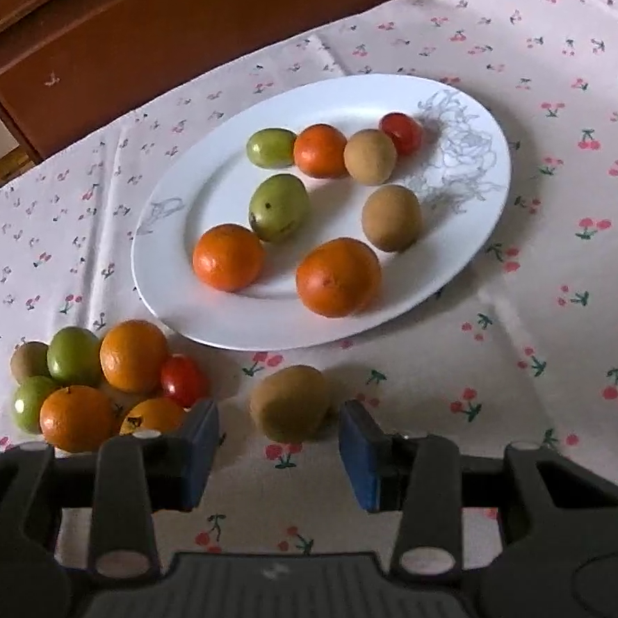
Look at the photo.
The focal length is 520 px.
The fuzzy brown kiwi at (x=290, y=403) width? 3 centimeters
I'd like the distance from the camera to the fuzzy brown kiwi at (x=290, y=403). 17 centimeters
